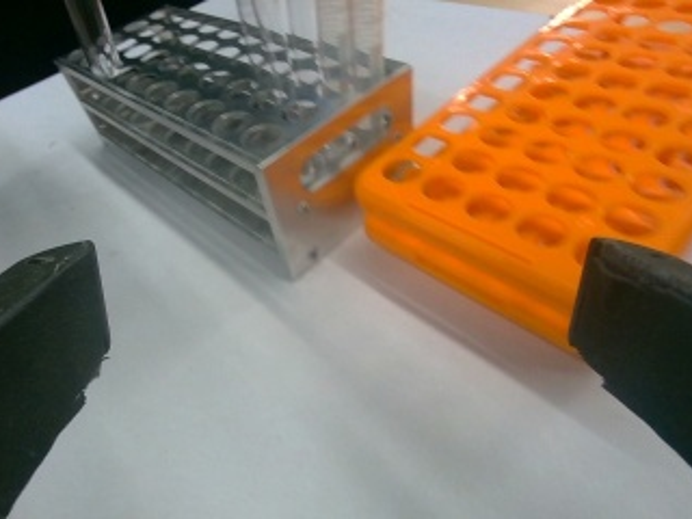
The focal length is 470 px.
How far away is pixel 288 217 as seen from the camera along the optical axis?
221mm

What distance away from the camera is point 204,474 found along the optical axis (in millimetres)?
184

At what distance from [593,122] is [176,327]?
0.733 feet

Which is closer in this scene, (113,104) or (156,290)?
(156,290)

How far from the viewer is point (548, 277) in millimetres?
172

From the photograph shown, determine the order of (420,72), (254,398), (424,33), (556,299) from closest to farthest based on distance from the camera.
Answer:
(556,299)
(254,398)
(420,72)
(424,33)

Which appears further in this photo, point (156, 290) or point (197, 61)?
point (197, 61)

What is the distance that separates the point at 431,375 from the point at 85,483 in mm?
152

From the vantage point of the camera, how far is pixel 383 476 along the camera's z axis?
177 millimetres

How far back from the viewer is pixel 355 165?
0.790ft

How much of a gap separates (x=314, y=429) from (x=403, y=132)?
0.16 metres

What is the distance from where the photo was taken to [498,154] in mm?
218

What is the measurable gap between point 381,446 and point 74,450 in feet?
0.44

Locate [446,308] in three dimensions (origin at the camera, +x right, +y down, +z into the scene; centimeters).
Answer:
(4.6, 2.3, 22.5)

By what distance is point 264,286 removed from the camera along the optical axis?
0.813 ft

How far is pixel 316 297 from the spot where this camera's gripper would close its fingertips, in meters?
0.13

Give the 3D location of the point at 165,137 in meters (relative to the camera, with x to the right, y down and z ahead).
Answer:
(-0.106, -0.072, 0.268)

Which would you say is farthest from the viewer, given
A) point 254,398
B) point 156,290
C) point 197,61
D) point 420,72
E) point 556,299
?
point 420,72

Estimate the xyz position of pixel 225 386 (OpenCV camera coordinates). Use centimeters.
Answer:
(-5.5, 5.8, 21.0)

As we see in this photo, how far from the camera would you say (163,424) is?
0.656 feet

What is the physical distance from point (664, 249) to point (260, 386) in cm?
16.4

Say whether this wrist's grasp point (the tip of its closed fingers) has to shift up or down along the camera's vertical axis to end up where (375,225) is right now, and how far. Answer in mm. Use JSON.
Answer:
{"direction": "up", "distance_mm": 23}

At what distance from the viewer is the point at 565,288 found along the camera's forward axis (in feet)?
0.55

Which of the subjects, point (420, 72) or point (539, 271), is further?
point (420, 72)

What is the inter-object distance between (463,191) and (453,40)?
0.26 meters

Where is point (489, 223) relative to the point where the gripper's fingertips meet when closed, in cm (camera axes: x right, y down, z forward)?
(5.7, -2.0, 7.8)

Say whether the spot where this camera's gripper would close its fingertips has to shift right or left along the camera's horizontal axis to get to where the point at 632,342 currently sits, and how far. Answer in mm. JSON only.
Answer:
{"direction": "right", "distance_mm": 43}
